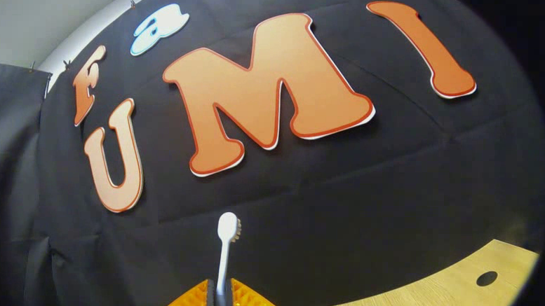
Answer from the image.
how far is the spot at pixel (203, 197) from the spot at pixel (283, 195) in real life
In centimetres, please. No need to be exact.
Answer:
around 16 centimetres
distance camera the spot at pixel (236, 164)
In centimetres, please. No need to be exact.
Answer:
around 40 centimetres
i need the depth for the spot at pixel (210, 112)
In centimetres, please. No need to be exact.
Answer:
around 42 centimetres
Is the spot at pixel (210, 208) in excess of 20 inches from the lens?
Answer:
no
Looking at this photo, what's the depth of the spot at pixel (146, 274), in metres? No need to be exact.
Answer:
around 0.44 metres
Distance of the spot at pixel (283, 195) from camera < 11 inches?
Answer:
no
